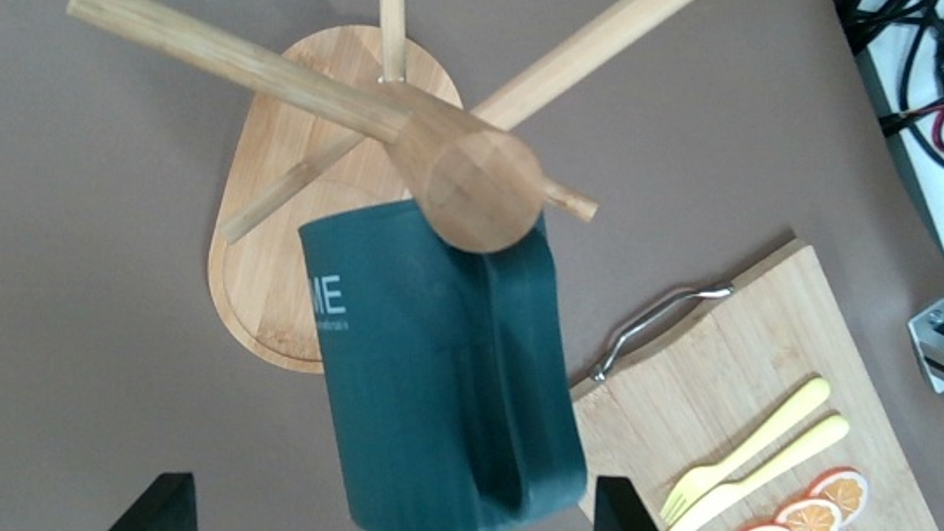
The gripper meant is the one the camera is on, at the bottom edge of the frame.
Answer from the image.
For alignment with the wooden mug tree, what lateral step should the arm take?
Answer: 1.6 cm to the left.
For alignment with the teal cup, what lateral step should the arm take?
Answer: 1.1 cm to the right.
Quick check: fingertips to the teal cup, along the approach axis, how far?
[1] 0.9 cm
[2] 1.9 cm
[3] 0.4 cm
Answer: 2
depth from camera for the wooden mug tree
[1] 9.2 cm
[2] 16.0 cm
Answer: 2
As viewed from the wrist camera, by how much is the wooden mug tree above or below the gripper's line?
[1] 10.4 cm up
[2] 10.4 cm down
Answer: 1
